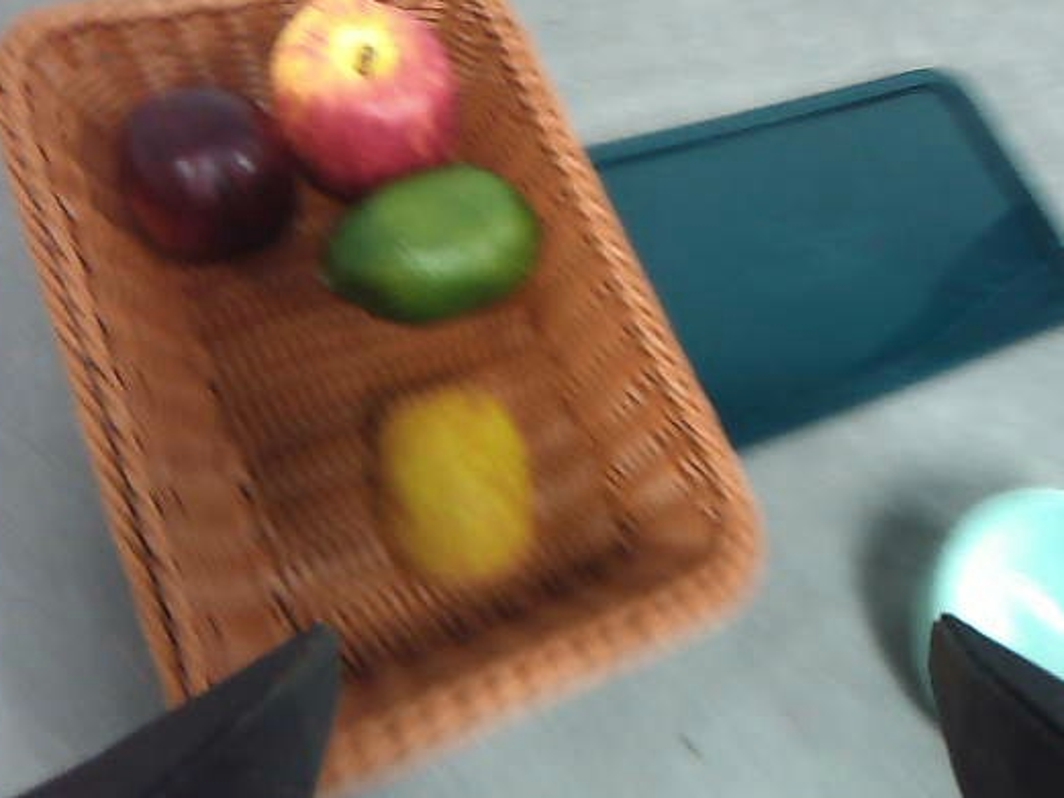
In this photo, which edge of the red apple at 366,86 faces toward the dark purple fruit at 205,172: right or left?
A. right
B. left
B. left
Does moving the dark purple fruit at 205,172 rightward, as the camera sees it, eat into the gap between it and the orange-yellow fruit at 458,482?
A. no
B. yes
B. yes
Which way should a virtual pan shift the view, right or left, so that the red apple at 366,86 drifts toward the edge?
A. right
B. left
A. right
